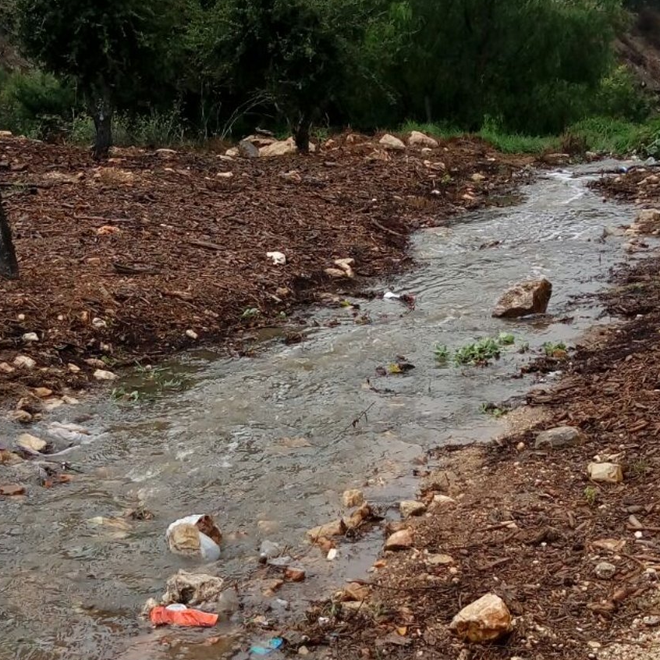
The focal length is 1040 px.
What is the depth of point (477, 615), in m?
3.420
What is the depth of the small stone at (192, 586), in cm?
398.6
